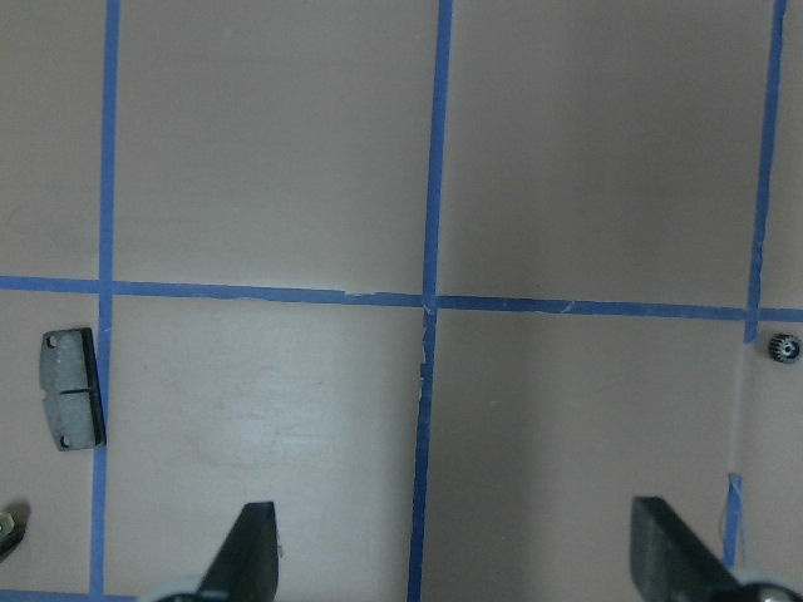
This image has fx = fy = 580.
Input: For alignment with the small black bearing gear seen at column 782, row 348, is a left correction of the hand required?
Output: No.
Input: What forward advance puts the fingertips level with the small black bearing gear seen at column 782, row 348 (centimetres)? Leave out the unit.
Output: 27.5
